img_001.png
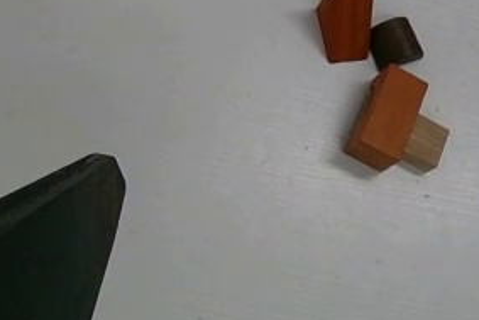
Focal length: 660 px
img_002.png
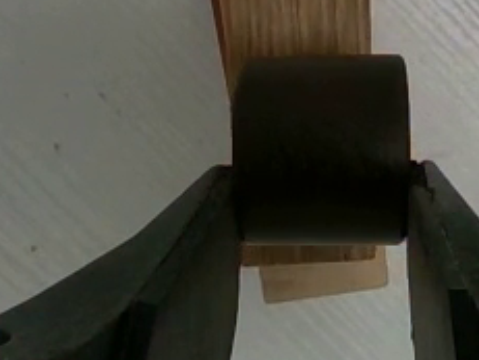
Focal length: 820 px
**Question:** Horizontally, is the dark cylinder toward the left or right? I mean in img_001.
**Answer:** right

